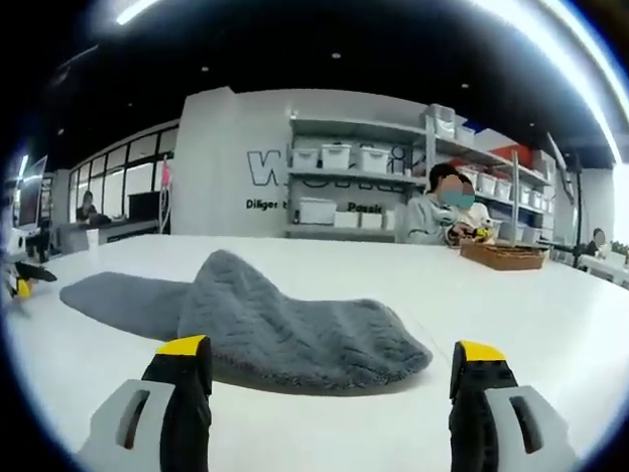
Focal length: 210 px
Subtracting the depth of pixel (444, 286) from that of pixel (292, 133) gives 6 ft.
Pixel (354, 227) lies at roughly 7 ft from the camera.
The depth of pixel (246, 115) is 8 ft.
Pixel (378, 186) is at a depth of 8 ft.
